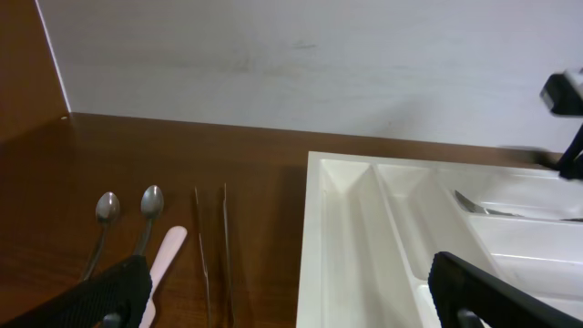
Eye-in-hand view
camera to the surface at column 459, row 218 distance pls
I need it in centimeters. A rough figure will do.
32 cm
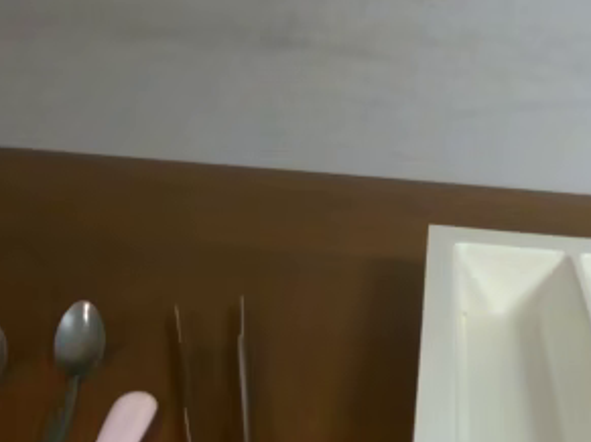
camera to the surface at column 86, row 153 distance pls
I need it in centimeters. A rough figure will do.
68 cm
